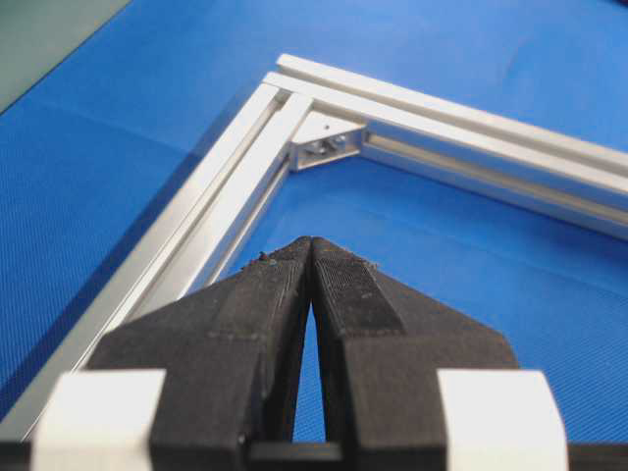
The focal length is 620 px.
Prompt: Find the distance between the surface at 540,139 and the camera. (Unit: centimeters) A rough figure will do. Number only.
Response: 30

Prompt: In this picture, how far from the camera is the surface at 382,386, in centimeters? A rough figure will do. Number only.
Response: 7

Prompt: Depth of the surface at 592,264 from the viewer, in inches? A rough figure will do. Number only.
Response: 11

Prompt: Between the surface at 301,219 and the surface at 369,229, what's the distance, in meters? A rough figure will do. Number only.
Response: 0.03

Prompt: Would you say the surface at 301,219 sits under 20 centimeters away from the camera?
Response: No

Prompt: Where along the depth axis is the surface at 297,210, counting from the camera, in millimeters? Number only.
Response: 300

